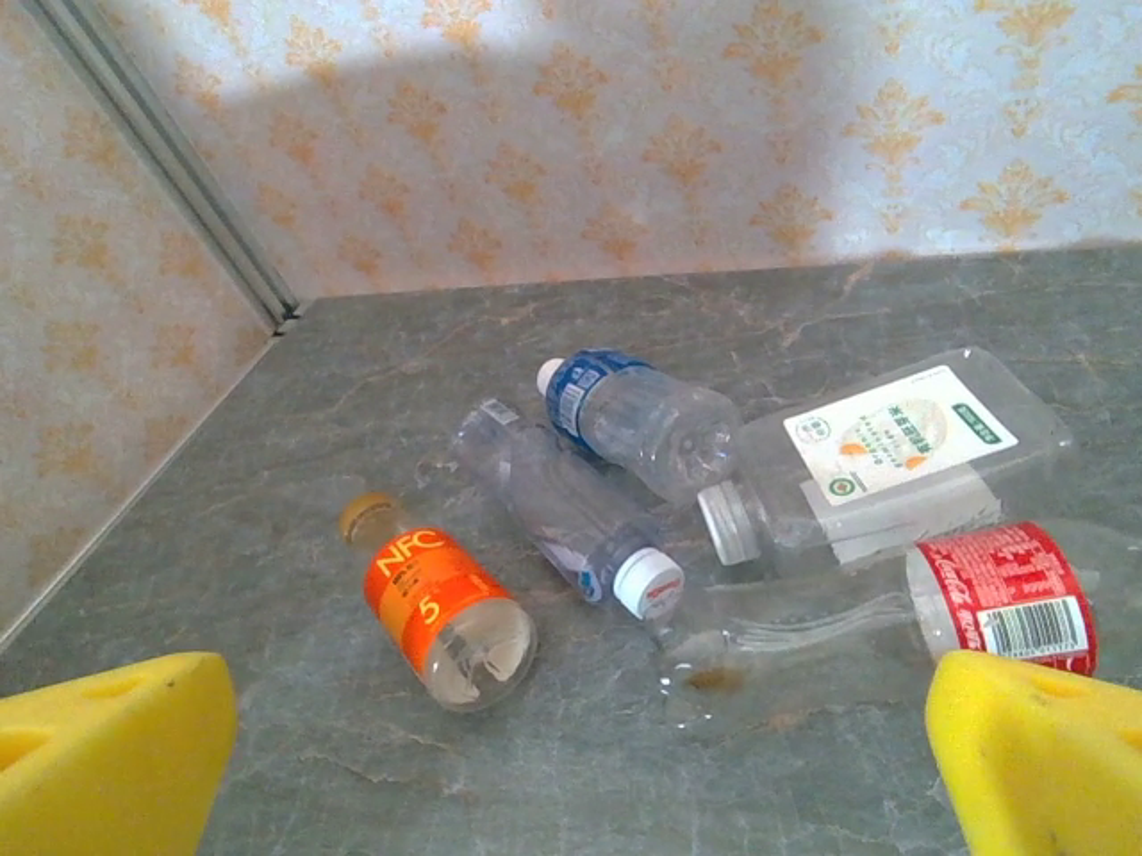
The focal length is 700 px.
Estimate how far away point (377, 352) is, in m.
0.634
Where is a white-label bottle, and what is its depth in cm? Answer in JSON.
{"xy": [893, 455], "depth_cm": 32.3}
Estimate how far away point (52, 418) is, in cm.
61.1
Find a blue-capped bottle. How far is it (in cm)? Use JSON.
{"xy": [634, 414], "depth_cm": 37.4}
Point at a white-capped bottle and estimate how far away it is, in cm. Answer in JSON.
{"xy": [571, 518], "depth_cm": 35.9}
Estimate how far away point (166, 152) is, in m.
0.665
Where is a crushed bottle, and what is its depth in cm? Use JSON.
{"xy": [786, 651], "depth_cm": 29.4}
